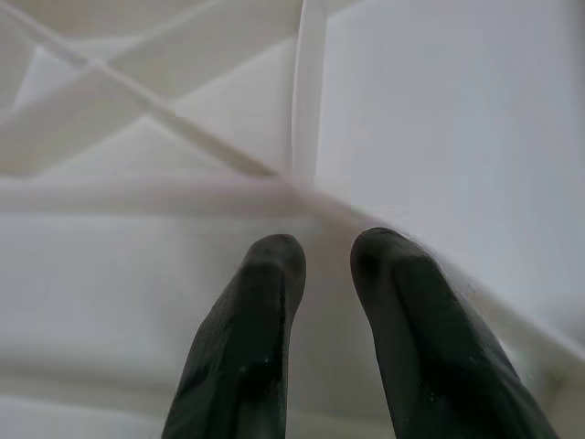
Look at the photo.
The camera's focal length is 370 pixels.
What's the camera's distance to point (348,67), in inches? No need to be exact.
5 inches

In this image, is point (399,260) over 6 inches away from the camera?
No

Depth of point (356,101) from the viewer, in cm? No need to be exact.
13 centimetres

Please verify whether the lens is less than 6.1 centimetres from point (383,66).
No

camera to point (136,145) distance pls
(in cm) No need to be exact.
15 centimetres

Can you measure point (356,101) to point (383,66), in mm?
19 millimetres

